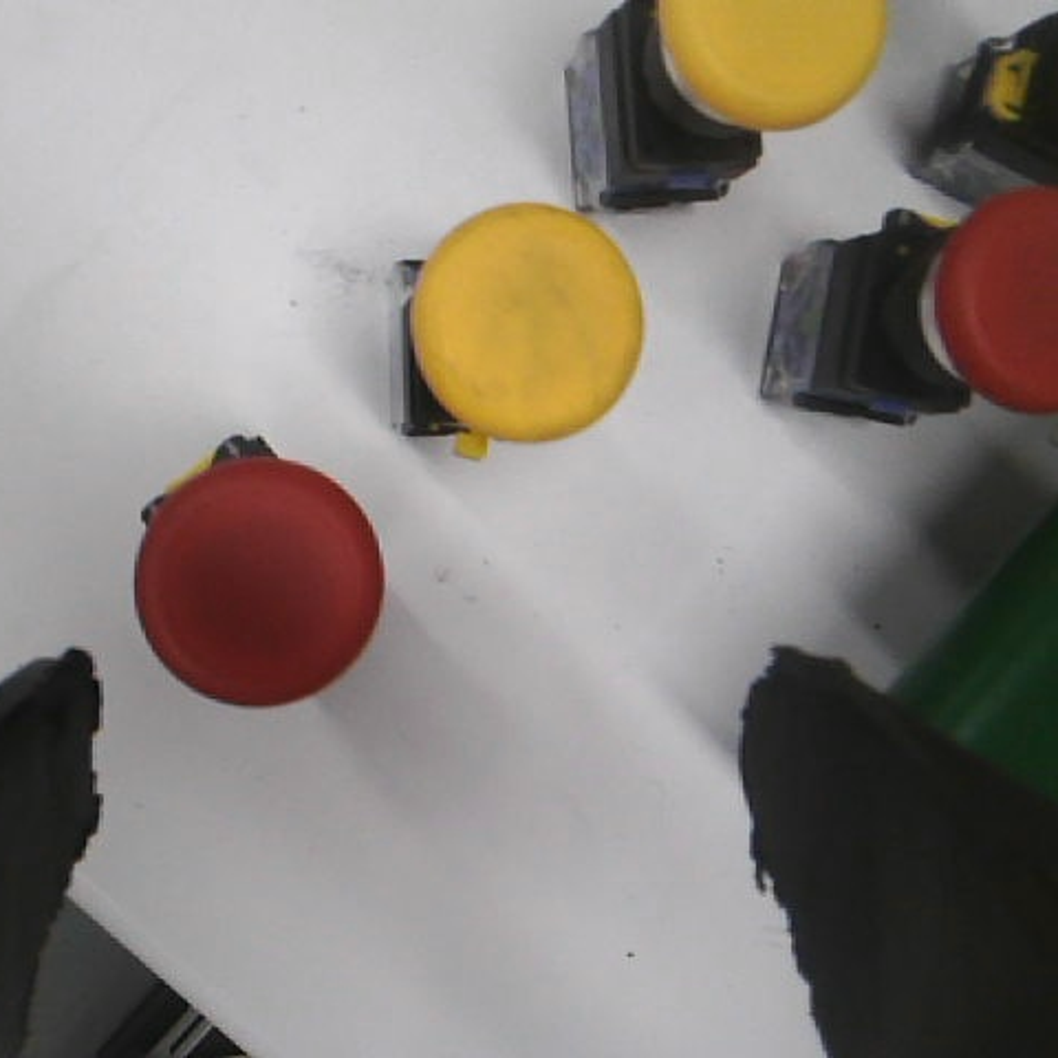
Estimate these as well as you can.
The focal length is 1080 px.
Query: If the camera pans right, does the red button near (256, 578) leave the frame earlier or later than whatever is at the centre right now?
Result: Earlier.
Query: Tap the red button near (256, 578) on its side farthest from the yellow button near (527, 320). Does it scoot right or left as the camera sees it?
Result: Right.
